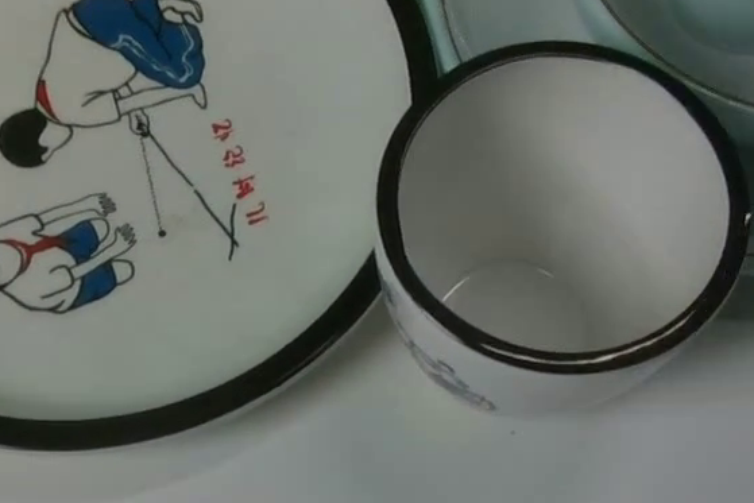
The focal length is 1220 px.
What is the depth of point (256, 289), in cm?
32.0
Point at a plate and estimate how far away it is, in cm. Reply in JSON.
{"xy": [57, 127], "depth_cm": 33.6}
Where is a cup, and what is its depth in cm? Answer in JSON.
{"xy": [561, 174], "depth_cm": 28.1}
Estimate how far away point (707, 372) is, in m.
0.321
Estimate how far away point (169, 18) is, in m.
0.345
